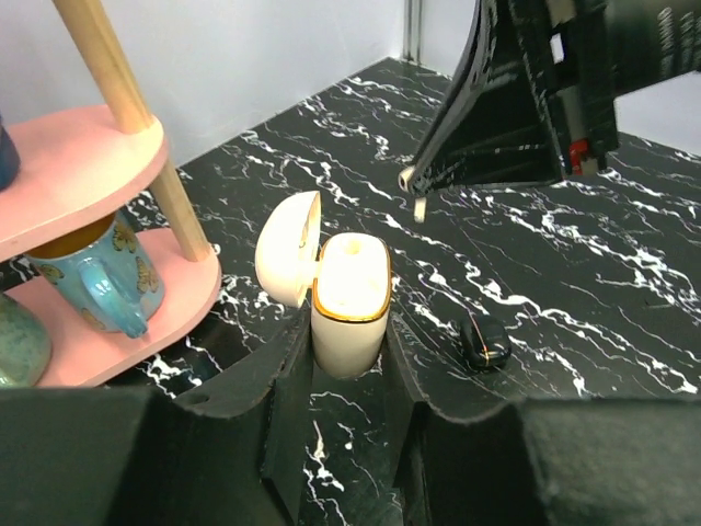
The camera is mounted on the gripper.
Prompt: Tell me the distance from the viewpoint to the surface at x=344, y=107. Use centimetres. No need to be exact.
Response: 77 cm, roughly.

Prompt: Quick one: depth of the blue butterfly-patterned mug at x=99, y=287? Use centimetres. No need to be exact.
Response: The camera is 35 cm from the blue butterfly-patterned mug at x=99, y=287.

Prompt: Could you estimate how far the surface at x=346, y=389 is from the camera? Use centimetres. No need to be exact.
Response: Maybe 41 cm.

